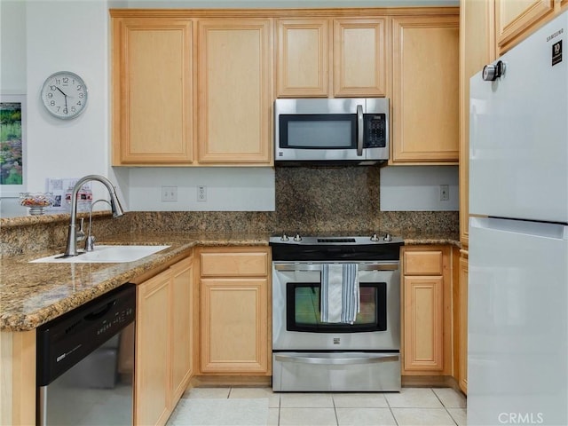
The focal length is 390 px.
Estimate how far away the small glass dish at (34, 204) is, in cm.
202.0
